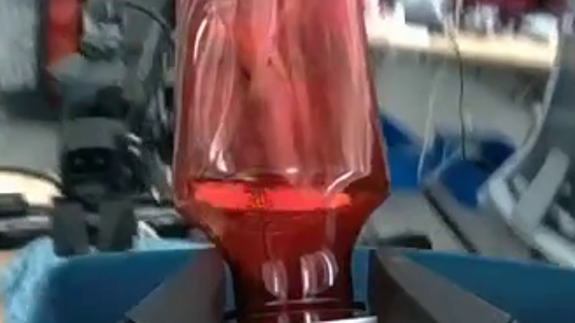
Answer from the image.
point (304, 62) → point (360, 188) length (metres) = 0.024
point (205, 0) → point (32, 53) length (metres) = 2.524
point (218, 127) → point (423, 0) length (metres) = 2.330
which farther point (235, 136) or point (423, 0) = point (423, 0)
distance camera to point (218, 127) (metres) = 0.100
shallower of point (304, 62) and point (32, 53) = point (304, 62)
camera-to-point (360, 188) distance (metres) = 0.099
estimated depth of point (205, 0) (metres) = 0.106
